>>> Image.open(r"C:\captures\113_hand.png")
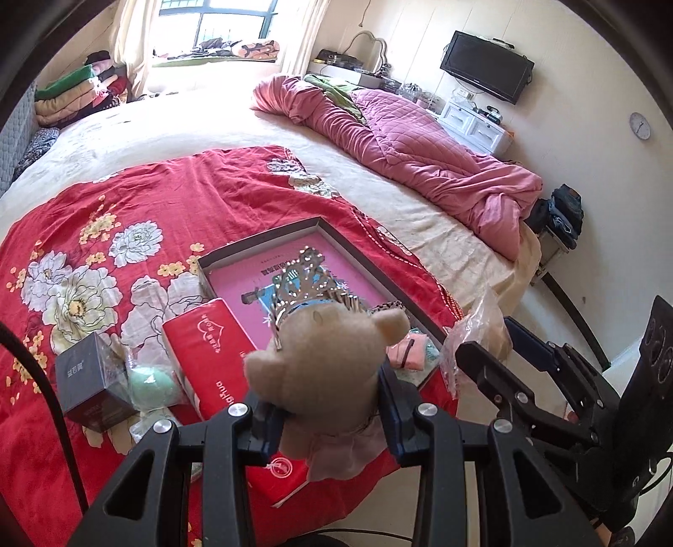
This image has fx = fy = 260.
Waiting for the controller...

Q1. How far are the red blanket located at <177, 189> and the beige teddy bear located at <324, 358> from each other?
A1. Approximately 538 millimeters.

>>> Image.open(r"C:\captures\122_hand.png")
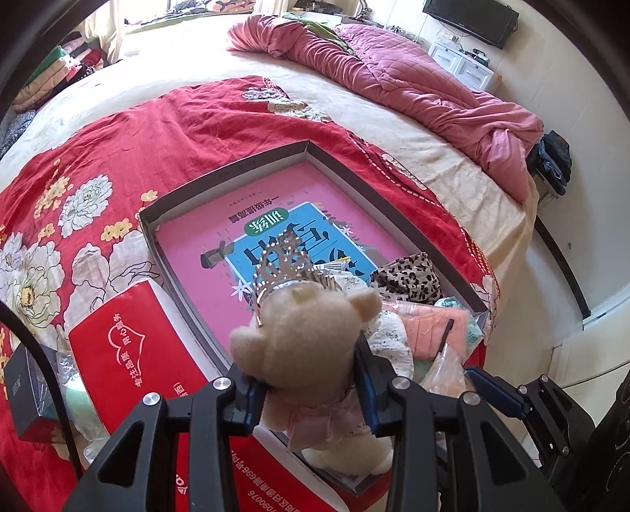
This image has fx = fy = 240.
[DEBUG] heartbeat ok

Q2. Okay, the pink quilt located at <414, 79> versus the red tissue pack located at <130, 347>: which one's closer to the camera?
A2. The red tissue pack.

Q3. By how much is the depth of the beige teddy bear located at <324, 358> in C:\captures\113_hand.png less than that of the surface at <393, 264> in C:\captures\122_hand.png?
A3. 143 millimeters.

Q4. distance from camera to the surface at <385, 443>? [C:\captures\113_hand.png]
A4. Approximately 105 millimeters.

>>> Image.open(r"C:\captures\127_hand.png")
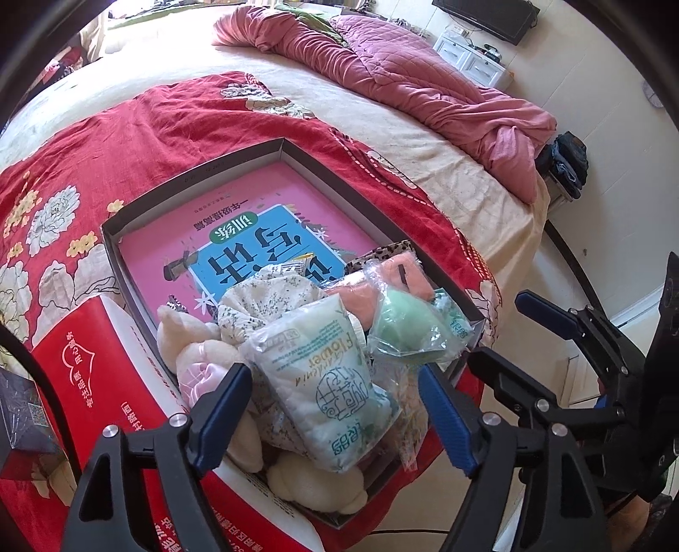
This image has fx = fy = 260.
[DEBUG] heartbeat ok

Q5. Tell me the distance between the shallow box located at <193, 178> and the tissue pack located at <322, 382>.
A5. Approximately 232 millimeters.

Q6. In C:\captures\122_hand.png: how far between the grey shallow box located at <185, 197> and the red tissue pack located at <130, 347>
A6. Approximately 172 millimeters.

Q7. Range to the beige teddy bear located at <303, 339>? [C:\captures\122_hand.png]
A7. Approximately 75 millimeters.

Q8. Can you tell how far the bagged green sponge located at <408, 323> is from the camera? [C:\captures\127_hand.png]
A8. Approximately 139 millimeters.

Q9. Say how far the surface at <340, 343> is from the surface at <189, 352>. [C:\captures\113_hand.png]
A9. Approximately 165 millimeters.

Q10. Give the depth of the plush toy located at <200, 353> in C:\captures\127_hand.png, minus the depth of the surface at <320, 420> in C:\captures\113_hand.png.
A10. 30 millimeters.

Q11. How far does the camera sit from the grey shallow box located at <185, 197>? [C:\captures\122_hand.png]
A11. Approximately 213 millimeters.

